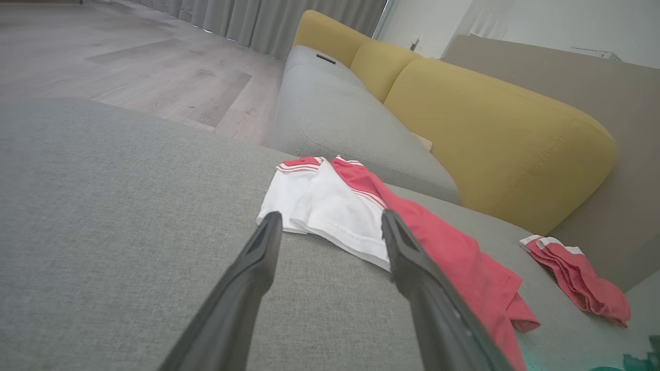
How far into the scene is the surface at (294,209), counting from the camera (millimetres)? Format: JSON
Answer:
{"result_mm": 265}
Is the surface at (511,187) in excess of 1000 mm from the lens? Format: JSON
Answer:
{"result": false}
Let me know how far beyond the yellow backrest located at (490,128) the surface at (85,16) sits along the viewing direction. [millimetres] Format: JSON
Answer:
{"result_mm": 908}
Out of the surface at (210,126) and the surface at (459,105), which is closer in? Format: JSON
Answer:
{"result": "surface at (459,105)"}
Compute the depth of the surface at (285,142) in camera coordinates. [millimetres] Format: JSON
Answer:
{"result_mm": 674}
